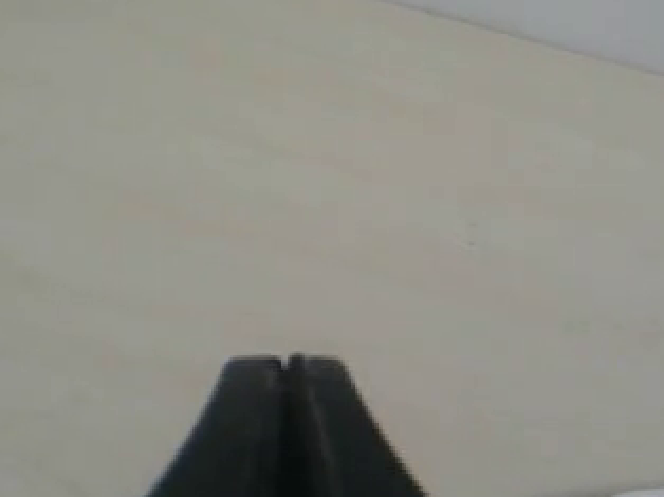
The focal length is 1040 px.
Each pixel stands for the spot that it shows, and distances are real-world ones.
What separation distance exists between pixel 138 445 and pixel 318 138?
8.62 inches

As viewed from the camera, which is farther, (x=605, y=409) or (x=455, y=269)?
(x=455, y=269)

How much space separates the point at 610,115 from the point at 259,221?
265 millimetres

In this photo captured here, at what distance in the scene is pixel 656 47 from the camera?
66.2 centimetres

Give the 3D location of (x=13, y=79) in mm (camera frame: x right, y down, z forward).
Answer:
(-154, -82, 493)

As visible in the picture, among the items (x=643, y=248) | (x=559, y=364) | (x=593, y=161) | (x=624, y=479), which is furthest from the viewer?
(x=593, y=161)

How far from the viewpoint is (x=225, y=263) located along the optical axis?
426 mm

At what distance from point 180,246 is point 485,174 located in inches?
7.01

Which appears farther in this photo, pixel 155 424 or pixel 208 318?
pixel 208 318

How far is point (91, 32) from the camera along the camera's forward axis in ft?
1.79

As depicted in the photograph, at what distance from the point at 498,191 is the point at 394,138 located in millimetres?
60

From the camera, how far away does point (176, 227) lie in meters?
0.44

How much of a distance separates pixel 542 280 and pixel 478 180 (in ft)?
0.24

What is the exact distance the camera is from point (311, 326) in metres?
0.41

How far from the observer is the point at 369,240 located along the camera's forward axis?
0.46 meters

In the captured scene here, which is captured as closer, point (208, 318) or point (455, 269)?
point (208, 318)

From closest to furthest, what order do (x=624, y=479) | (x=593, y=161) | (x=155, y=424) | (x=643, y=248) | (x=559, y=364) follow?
(x=155, y=424) → (x=624, y=479) → (x=559, y=364) → (x=643, y=248) → (x=593, y=161)

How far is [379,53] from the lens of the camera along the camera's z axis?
608mm

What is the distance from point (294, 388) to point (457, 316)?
0.33m

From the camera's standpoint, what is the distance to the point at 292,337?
0.40 m

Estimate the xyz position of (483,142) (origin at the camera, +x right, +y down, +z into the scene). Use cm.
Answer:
(8.1, -5.6, 55.6)

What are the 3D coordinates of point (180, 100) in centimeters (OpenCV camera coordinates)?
(-7.6, -7.4, 51.5)

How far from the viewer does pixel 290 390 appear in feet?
0.35
